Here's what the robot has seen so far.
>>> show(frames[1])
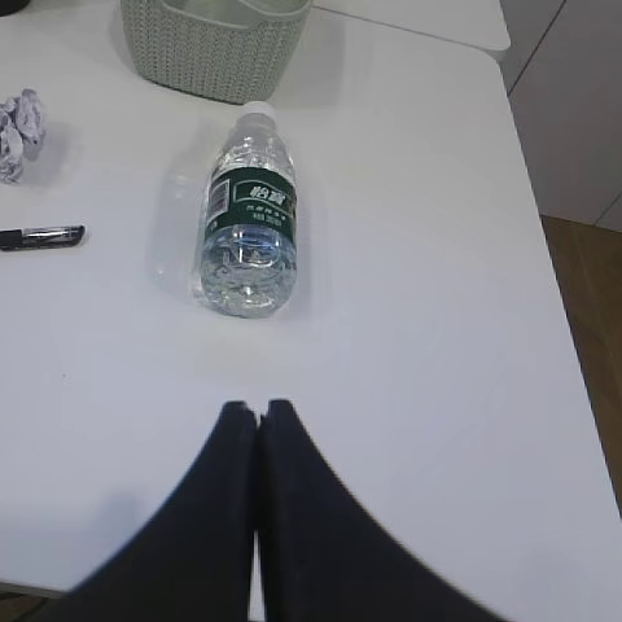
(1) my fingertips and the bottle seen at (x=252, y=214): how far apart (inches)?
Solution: 11.0 inches
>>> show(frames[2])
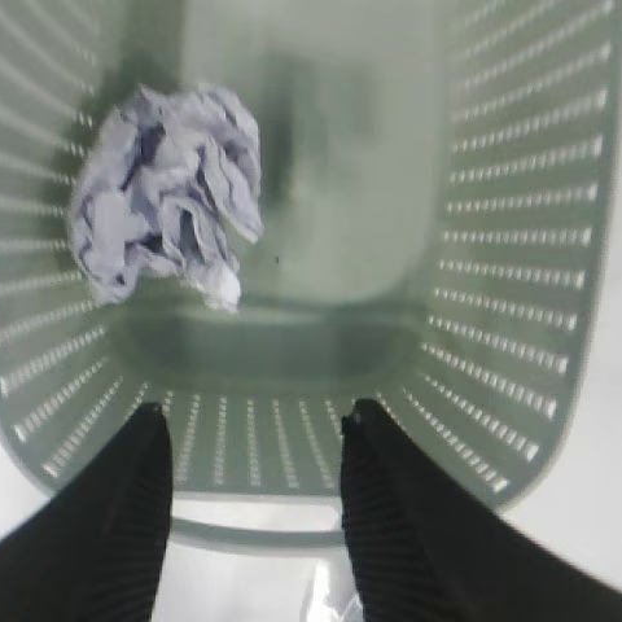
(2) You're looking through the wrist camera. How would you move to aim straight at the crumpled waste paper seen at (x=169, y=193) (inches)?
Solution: left 1.1 inches, up 0.5 inches
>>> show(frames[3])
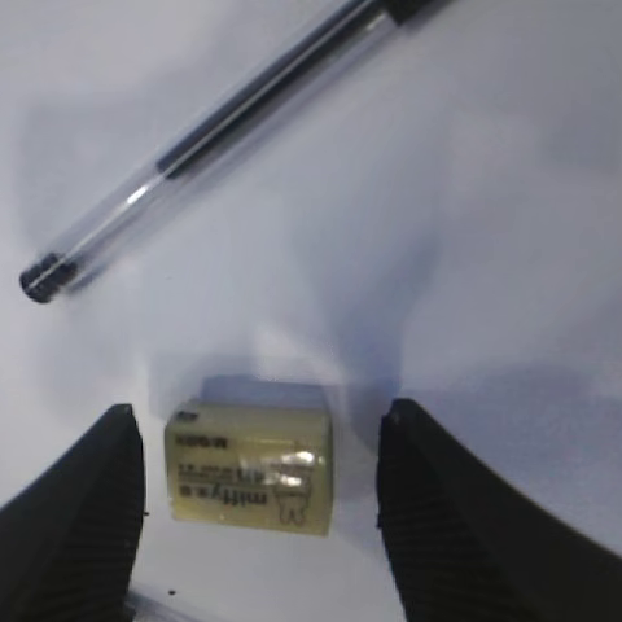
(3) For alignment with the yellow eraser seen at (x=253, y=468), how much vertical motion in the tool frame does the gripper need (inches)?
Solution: down 0.3 inches
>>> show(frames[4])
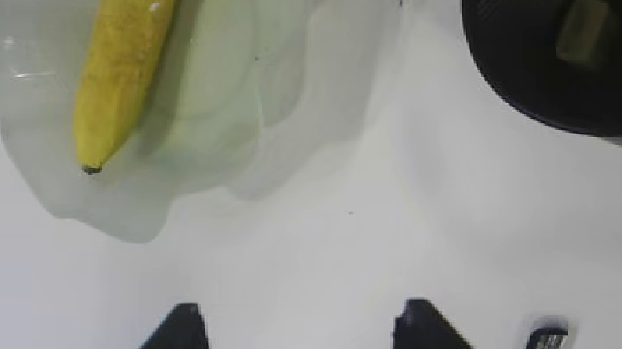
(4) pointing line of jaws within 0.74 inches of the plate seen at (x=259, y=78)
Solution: no
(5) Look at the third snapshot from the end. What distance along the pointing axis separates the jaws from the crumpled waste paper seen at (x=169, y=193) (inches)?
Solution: 4.3 inches
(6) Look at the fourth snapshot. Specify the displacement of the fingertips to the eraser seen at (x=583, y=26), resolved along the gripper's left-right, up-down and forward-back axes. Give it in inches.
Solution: right 4.1 inches, up 0.8 inches, forward 5.6 inches
